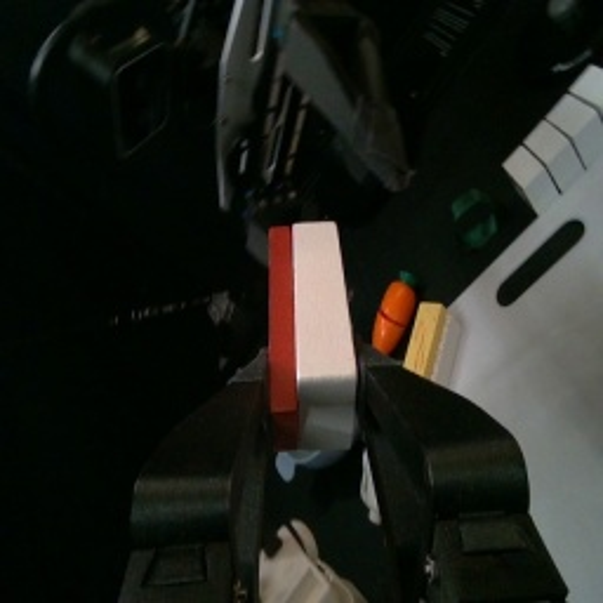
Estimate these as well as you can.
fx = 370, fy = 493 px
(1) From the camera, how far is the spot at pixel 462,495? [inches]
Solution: In this image, the depth of the spot at pixel 462,495 is roughly 2.8 inches.
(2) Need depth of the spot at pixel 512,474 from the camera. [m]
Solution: The range from the camera to the spot at pixel 512,474 is 0.072 metres.
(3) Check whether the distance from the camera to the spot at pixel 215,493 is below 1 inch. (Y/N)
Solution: N
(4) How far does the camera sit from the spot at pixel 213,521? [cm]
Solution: The depth of the spot at pixel 213,521 is 6.9 centimetres.
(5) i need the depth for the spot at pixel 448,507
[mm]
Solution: Along the camera's viewing axis, the spot at pixel 448,507 is 72 millimetres out.
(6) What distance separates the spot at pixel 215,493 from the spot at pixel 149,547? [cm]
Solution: The distance separating the spot at pixel 215,493 and the spot at pixel 149,547 is roughly 1.4 centimetres.
